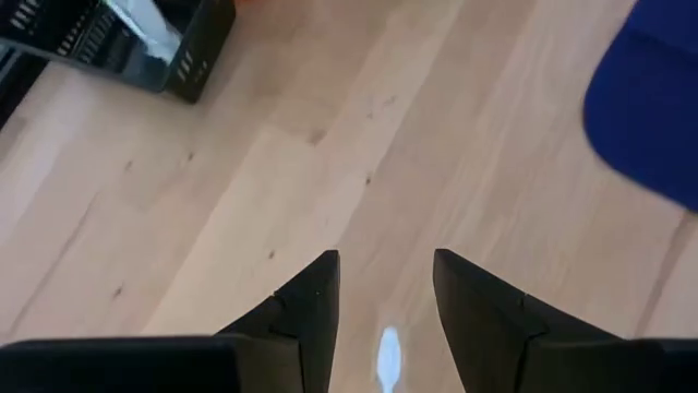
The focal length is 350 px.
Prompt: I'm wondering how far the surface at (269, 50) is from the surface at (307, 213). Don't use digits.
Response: fourteen centimetres

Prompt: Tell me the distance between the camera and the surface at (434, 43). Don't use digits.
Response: twenty-six centimetres

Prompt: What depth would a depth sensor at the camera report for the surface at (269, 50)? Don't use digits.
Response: twenty-eight centimetres

